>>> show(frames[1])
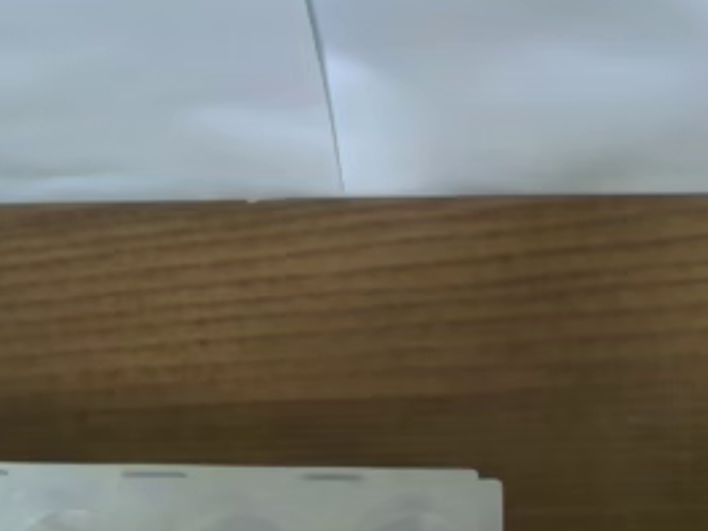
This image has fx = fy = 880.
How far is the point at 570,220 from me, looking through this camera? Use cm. ~29 cm
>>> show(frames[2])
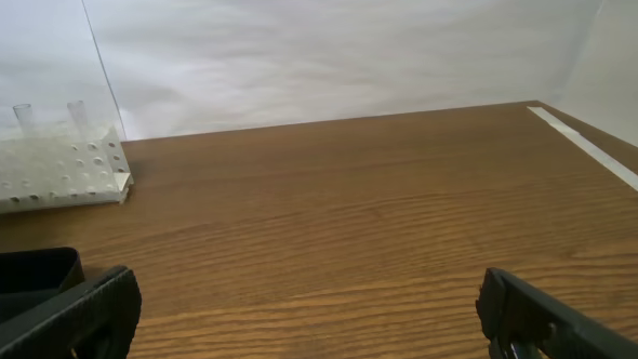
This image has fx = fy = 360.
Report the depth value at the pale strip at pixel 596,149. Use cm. ~53 cm
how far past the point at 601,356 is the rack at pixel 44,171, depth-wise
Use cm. ~35 cm
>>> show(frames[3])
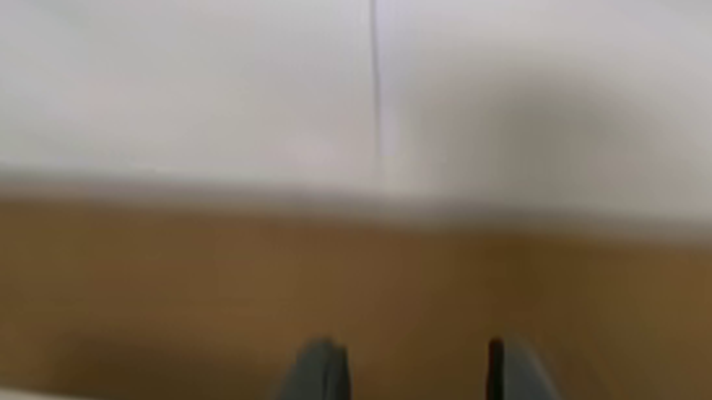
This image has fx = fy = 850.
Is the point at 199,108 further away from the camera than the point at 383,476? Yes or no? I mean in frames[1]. yes
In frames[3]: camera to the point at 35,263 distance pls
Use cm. ~40 cm
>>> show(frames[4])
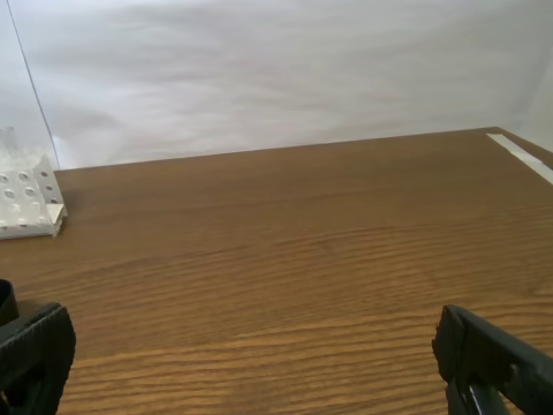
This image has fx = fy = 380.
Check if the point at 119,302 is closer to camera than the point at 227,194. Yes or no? yes
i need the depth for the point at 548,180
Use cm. ~54 cm
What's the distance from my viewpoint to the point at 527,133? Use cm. ~71 cm
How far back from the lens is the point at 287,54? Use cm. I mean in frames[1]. ~27 cm
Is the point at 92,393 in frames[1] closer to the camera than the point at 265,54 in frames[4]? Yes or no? yes
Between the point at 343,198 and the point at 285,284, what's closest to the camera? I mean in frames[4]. the point at 285,284
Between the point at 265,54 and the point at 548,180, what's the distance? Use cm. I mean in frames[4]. ~44 cm
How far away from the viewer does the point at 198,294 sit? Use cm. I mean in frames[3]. ~38 cm
